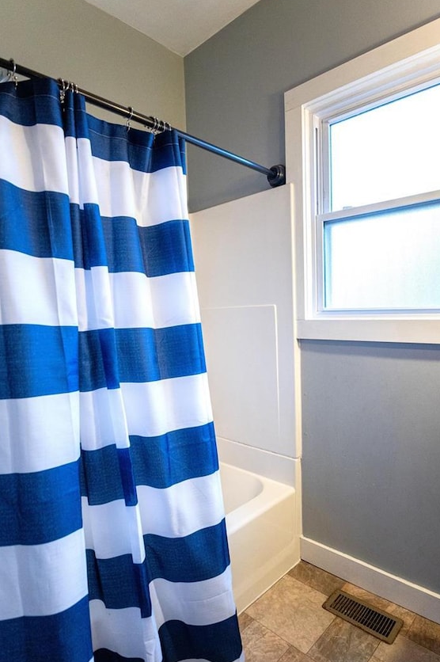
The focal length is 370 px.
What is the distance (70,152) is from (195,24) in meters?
1.47

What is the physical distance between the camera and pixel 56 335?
89 cm

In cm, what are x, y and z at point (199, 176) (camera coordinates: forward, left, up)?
(213, 11, 86)

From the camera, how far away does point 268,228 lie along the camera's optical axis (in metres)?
1.76

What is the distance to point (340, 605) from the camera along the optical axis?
1.44 meters

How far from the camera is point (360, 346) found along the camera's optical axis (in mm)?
1510

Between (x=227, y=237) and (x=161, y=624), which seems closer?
(x=161, y=624)

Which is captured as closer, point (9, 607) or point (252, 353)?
point (9, 607)

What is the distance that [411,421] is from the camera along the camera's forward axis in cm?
139

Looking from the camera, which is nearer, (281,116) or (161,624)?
(161,624)

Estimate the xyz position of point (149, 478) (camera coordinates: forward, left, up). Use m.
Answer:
(1.09, 0.21, -0.44)

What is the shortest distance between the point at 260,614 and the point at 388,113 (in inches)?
80.8

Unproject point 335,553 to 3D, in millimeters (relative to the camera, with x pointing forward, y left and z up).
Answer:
(1616, -522, -1000)

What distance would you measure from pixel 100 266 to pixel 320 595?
1569 mm

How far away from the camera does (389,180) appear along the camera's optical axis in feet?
4.91

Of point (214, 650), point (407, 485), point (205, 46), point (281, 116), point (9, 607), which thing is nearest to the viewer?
point (9, 607)

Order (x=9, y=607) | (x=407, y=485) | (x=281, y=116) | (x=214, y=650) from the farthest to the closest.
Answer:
(x=281, y=116), (x=407, y=485), (x=214, y=650), (x=9, y=607)

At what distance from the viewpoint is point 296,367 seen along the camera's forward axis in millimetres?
1704

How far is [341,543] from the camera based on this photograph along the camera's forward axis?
160 cm

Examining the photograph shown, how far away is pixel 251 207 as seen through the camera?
1.81 metres

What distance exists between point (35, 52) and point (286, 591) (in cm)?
250

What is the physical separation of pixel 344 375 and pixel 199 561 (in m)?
0.91

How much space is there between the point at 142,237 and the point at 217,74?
1350 millimetres
